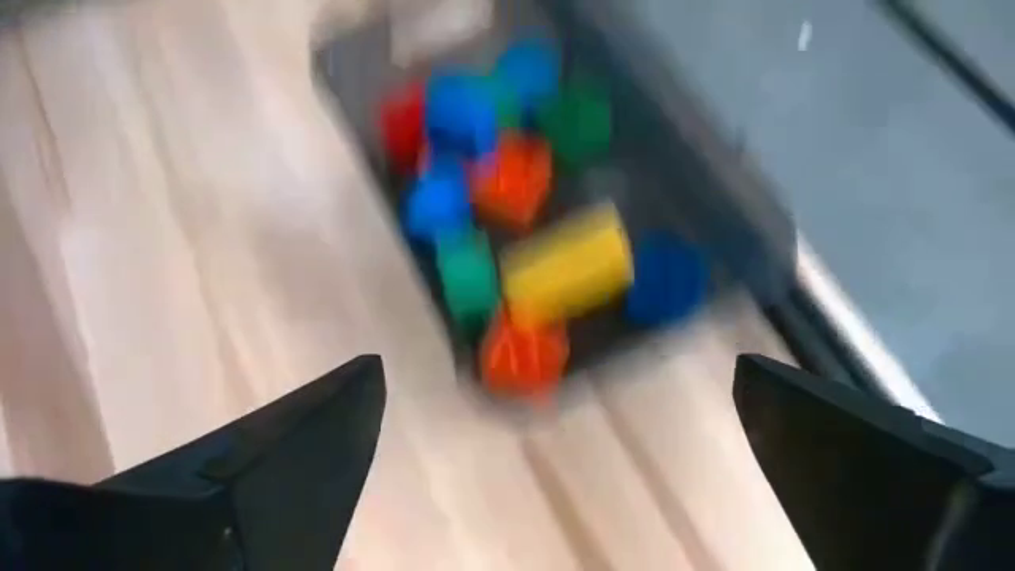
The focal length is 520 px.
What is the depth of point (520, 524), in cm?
23.7
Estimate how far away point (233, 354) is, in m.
0.27
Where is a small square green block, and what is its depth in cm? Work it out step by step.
Position in the image: (467, 267)
Opposite edges: (460, 235), (478, 325)
Span in pixels = √((478 − 460)² + (325 − 235)²) = 92 px
Real span ≈ 4.4 cm
Distance from the camera = focal length × real span / span in pixels = 520 × 4.4 / 92 = 24.9 cm
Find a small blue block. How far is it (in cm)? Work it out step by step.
Position in the image: (668, 291)
Opposite edges: (635, 276), (708, 287)
Span in pixels = √((708 − 635)² + (287 − 276)²) = 74 px
Real span ≈ 3.3 cm
Distance from the camera = focal length × real span / span in pixels = 520 × 3.3 / 74 = 23.2 cm
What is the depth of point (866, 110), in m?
1.26
